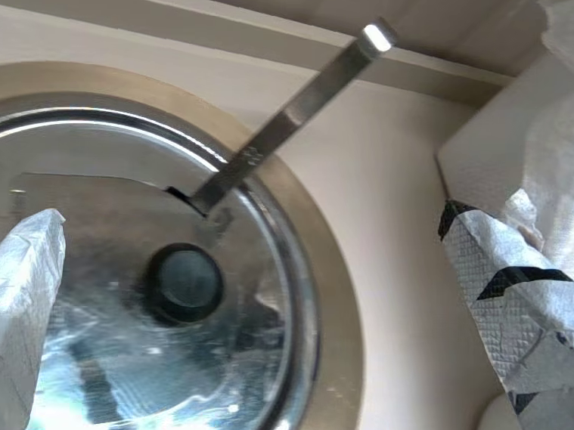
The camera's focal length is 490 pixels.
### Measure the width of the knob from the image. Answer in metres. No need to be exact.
About 0.04 m, judging by the image.

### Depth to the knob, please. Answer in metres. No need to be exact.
Maybe 0.25 m.

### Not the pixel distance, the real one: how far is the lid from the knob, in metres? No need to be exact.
They're about 0.07 m apart.

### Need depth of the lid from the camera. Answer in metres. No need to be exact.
0.23 m from the camera.

